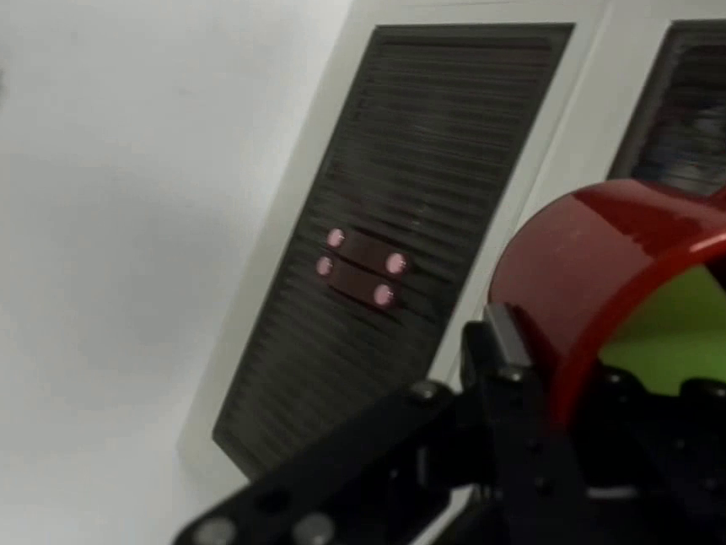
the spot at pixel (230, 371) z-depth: 55.9 cm.
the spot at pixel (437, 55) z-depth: 46.7 cm.
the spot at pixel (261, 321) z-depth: 54.5 cm.
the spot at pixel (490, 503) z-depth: 9.6 cm.
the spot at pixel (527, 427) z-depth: 10.3 cm.
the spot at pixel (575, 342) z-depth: 12.0 cm.
